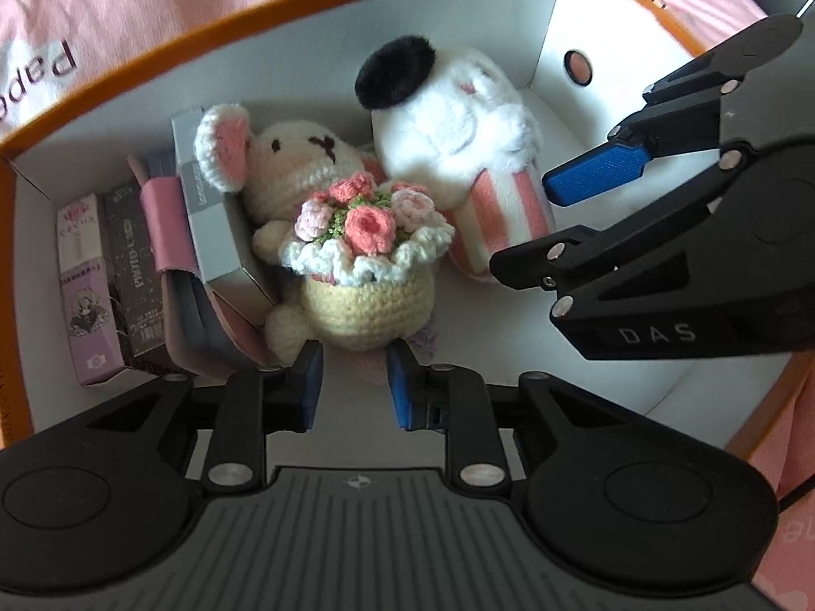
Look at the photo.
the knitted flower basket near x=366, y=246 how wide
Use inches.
2.2 inches
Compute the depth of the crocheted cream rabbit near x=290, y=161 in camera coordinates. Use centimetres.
17.7 centimetres
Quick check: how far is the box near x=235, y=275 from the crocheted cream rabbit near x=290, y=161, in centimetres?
5.9 centimetres
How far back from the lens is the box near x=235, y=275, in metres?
0.143 metres
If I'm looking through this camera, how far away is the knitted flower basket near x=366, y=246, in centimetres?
14.0 centimetres
